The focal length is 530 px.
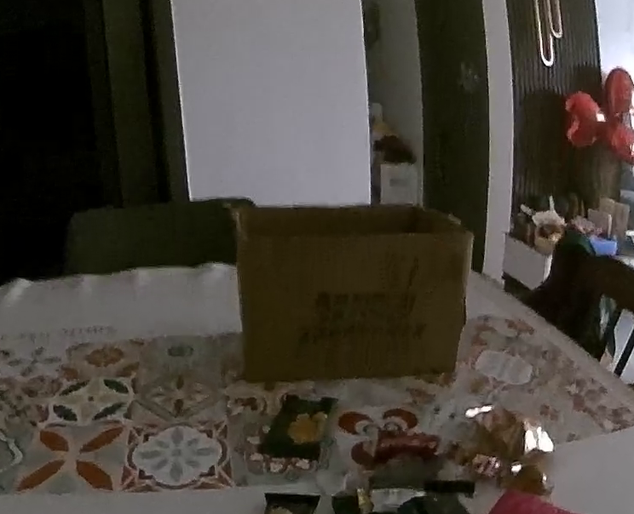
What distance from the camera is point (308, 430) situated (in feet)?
1.37

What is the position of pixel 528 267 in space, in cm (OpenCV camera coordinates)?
(109.0, 1.3, 253.3)

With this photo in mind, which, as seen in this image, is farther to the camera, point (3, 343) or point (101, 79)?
point (101, 79)

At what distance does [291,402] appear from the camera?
0.46m

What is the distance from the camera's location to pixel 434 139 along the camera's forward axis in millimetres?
3634

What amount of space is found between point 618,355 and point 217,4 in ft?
4.57

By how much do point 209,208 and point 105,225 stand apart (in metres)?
0.19

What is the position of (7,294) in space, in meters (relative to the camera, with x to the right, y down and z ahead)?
(-0.520, 0.052, 0.776)

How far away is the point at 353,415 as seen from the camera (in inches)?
18.25

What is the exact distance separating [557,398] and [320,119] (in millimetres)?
1302

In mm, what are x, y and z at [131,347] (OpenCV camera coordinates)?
(-219, 106, 587)

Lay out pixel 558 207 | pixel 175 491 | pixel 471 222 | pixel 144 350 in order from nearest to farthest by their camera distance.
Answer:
pixel 175 491, pixel 144 350, pixel 558 207, pixel 471 222

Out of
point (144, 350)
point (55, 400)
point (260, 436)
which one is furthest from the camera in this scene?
point (144, 350)

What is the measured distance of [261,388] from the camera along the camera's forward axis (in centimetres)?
50.8

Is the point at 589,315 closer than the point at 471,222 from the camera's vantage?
Yes

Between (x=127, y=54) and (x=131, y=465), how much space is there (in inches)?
59.98

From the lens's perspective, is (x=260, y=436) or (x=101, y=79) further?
(x=101, y=79)

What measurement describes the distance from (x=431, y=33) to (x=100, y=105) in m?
2.62

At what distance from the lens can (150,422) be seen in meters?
0.44

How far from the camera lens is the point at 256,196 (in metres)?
1.66

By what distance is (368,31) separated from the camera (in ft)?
14.11

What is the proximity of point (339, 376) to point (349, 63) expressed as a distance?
1.33m

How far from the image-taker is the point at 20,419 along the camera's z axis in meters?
0.42
